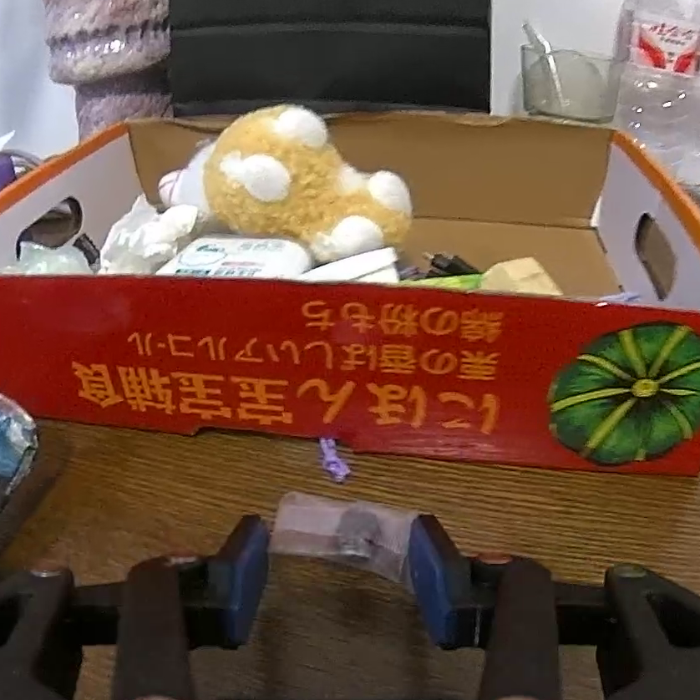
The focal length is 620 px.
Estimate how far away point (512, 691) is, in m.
0.06
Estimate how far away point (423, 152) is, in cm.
36.2
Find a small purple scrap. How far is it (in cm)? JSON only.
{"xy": [334, 466], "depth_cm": 21.2}
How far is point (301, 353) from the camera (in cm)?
19.5
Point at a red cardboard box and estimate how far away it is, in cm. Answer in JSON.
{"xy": [626, 372], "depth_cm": 17.8}
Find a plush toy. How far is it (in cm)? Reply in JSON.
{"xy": [274, 175], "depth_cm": 25.0}
